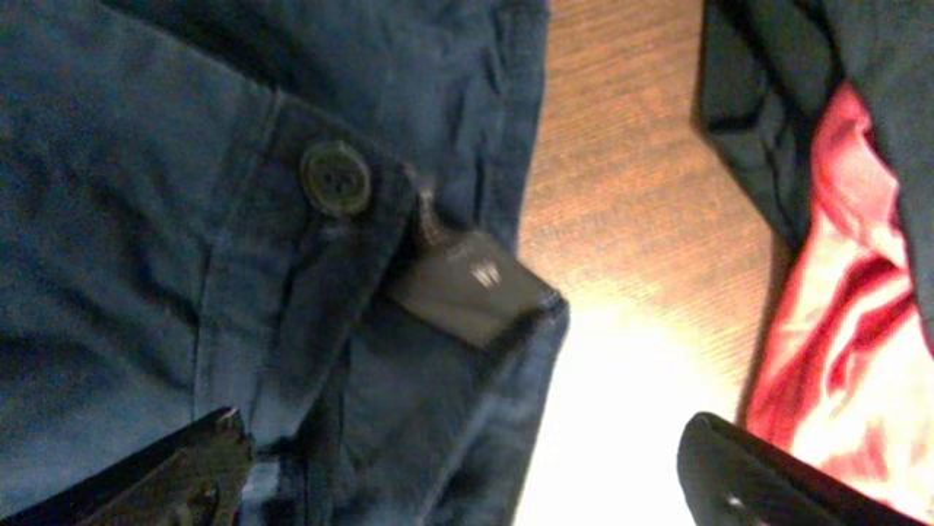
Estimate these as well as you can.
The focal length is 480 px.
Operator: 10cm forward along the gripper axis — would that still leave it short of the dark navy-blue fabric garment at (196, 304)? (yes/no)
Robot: No
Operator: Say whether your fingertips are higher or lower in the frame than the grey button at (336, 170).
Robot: Lower
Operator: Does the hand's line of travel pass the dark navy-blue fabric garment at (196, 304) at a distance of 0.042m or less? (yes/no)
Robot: No
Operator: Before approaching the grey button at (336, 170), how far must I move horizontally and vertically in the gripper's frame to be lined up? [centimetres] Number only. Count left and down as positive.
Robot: (+4.4, -3.2)
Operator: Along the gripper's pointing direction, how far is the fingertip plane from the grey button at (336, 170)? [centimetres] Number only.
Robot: 8.9
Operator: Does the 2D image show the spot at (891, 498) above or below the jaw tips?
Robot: Below
